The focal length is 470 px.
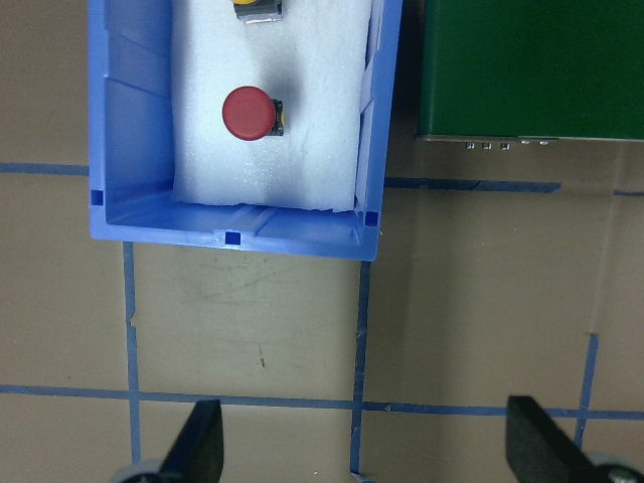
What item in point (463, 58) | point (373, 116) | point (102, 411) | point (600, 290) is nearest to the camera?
point (373, 116)

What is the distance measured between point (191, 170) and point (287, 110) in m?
0.101

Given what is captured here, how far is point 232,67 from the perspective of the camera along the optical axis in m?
0.402

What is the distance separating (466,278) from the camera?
1.540 ft

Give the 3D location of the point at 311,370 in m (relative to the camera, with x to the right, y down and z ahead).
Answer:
(-0.014, 0.134, 0.491)

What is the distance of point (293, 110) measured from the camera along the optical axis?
408 millimetres

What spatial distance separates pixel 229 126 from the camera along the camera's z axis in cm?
33.6

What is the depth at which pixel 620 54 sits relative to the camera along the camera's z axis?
35.9cm

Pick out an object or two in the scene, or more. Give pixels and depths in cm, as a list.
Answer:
- red button (248, 112): 33.4 cm

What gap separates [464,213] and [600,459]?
31.4cm

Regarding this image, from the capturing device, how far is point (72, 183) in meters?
0.456

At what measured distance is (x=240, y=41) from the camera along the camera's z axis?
0.398 meters

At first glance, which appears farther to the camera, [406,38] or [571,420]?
[571,420]

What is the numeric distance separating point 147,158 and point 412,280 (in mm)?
271

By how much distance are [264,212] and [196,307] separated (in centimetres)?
14.3

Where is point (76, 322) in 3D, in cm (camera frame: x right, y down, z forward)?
(-25.7, 8.2, 48.4)

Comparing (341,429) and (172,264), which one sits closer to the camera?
(172,264)

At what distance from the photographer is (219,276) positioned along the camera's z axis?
0.472m
